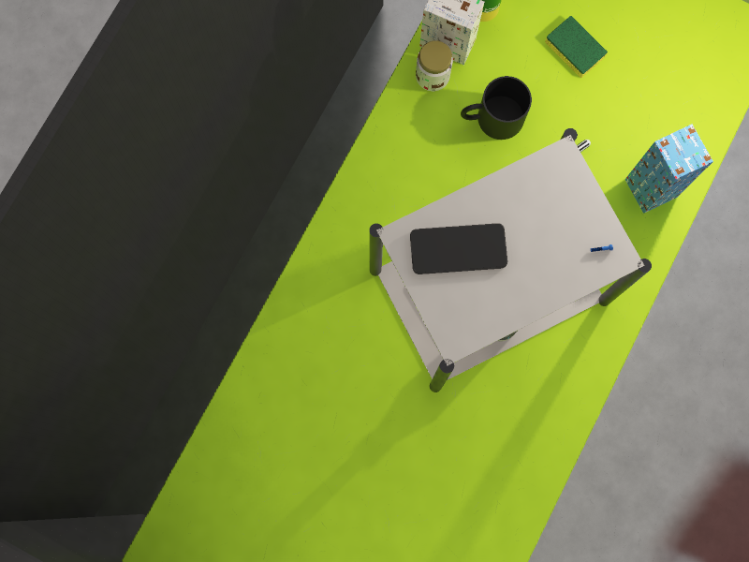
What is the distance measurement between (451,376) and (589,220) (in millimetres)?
406

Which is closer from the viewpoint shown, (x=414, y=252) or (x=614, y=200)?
(x=414, y=252)

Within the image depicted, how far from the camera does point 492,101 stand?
2043 mm

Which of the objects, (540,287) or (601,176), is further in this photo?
(601,176)

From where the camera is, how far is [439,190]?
201.3 cm

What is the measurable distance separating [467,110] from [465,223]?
34.5cm

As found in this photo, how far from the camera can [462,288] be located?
167.5 centimetres

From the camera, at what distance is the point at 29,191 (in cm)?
144.3

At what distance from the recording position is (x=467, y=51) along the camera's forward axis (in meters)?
2.015

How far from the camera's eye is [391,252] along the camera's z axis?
1685 millimetres

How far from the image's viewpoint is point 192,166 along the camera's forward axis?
2.057 metres

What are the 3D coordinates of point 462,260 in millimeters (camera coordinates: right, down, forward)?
(134, -31, 1675)

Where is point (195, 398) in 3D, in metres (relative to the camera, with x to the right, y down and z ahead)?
(-0.448, 0.293, 2.756)

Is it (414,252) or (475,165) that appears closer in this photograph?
(414,252)

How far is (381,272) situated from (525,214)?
1.200 feet

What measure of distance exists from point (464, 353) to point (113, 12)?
0.696 metres

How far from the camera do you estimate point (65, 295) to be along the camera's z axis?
1756mm
